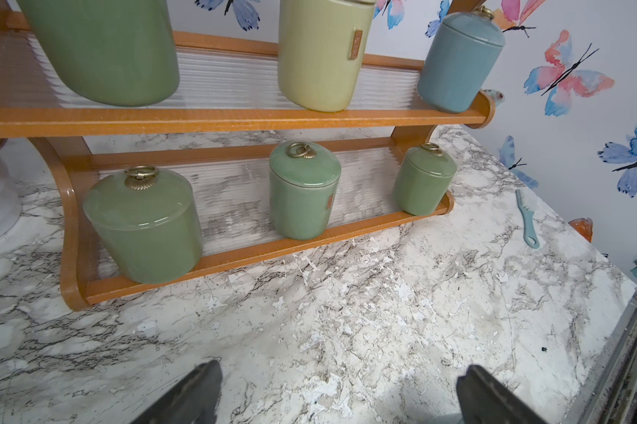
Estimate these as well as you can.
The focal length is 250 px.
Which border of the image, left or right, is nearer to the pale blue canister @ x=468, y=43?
right
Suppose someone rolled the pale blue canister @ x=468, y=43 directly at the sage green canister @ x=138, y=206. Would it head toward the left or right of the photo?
left
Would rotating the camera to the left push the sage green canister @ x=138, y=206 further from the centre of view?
no
